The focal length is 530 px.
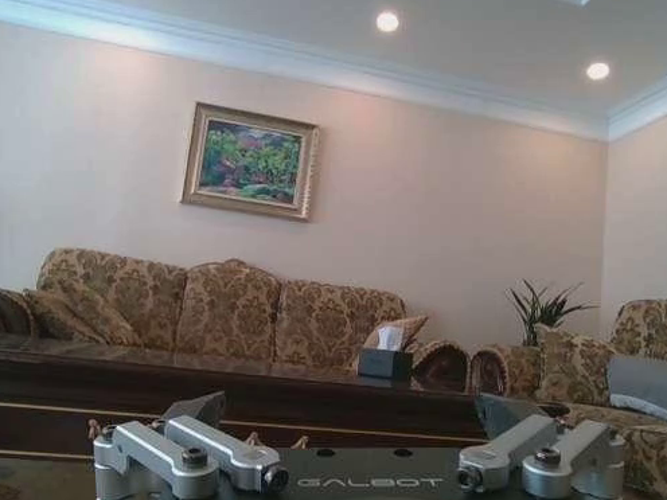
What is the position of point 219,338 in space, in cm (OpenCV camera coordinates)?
(-60.2, 46.7, 275.0)

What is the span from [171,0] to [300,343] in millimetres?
2132

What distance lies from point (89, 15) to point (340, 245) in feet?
6.72

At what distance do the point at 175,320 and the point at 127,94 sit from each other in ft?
4.70

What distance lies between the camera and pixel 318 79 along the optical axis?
11.357 ft

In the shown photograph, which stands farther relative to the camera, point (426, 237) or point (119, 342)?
point (426, 237)

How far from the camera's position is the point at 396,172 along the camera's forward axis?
137.19 inches

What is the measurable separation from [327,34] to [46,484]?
2814mm

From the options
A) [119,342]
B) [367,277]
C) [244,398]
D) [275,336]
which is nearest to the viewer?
[244,398]

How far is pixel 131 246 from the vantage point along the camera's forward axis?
9.986 ft

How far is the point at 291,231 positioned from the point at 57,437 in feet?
7.69

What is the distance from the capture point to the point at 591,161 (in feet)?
12.64

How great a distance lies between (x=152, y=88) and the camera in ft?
10.57

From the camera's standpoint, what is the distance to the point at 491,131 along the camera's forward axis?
12.137 feet

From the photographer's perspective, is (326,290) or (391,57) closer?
(326,290)

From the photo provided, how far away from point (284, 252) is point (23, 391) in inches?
90.21

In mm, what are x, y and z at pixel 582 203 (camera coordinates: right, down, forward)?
(1770, -328, 3774)

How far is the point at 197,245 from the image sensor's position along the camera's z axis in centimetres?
313.3

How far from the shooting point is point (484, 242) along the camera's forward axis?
139.55 inches

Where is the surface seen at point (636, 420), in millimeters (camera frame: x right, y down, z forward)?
(937, 526, 1597)

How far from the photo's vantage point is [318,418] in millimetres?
1103

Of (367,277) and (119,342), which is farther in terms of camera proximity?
(367,277)

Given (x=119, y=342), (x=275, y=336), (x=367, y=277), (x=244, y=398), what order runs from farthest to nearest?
(x=367, y=277)
(x=275, y=336)
(x=119, y=342)
(x=244, y=398)
